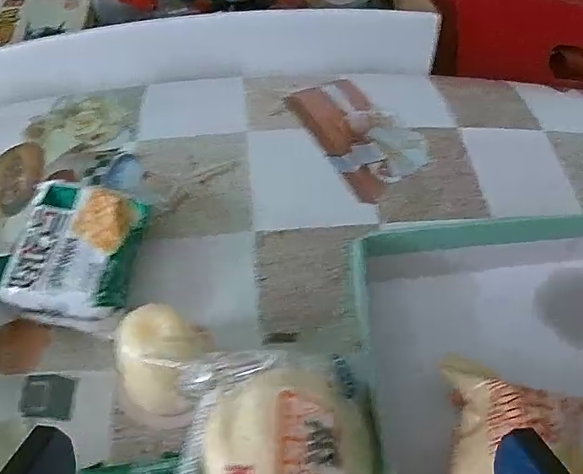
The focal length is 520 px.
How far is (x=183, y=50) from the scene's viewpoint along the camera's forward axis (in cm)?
32.6

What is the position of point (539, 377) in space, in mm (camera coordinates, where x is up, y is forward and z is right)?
(-57, 194, 104)

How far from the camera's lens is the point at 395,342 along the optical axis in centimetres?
20.6

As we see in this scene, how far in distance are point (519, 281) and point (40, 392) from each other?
0.217m

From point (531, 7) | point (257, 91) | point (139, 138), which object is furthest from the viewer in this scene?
point (531, 7)

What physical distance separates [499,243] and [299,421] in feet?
0.433

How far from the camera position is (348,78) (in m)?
0.322

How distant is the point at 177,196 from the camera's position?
0.835 feet

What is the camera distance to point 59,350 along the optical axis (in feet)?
0.665

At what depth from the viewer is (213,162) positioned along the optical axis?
26.7 centimetres

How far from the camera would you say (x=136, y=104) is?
296 mm

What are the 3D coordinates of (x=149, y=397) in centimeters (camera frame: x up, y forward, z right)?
(-5.9, 18.1, -5.3)

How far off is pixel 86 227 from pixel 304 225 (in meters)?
0.100

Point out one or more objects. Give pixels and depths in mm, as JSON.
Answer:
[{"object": "green-white cracker pack", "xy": [72, 255], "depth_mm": 203}, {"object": "red carton", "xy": [546, 11], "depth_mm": 373}, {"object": "white board", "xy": [164, 52], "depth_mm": 325}]

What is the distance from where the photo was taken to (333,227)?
24.7 centimetres

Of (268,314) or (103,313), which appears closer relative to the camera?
(103,313)

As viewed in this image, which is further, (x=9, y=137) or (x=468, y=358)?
(x=9, y=137)

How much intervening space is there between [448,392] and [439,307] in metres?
0.040
